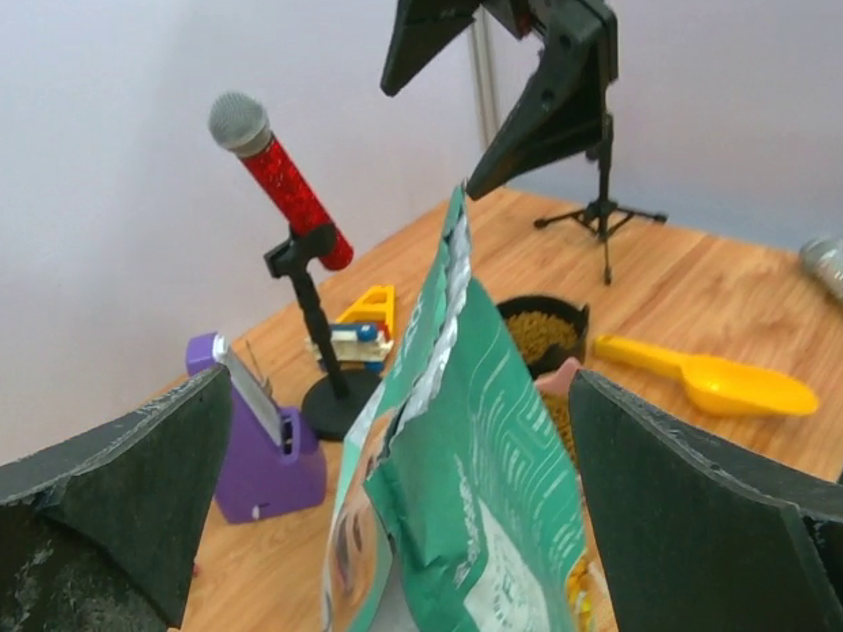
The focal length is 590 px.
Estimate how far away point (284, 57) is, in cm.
79.0
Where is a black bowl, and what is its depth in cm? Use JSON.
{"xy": [545, 305], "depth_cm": 71.8}
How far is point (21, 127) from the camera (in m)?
0.608
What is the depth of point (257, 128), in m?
0.493
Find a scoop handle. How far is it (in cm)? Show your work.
Position in the image: (630, 352)
Edges: (595, 342), (680, 366)
Size in pixels = sqrt((680 - 595)^2 + (366 - 342)^2) = 88 px
Actual size ≈ 9.9 cm
Distance = focal length * actual size / size in pixels = 590 * 9.9 / 88 = 66.4 cm
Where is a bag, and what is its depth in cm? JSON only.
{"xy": [457, 495], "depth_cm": 22.3}
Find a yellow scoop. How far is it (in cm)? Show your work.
Position in the image: (733, 390)
Edges: (699, 408), (710, 356)
Size in pixels = sqrt((710 - 699)^2 + (408 - 356)^2) = 53 px
Actual size ≈ 5.5 cm
Distance = focal length * actual size / size in pixels = 590 * 5.5 / 53 = 61.2 cm
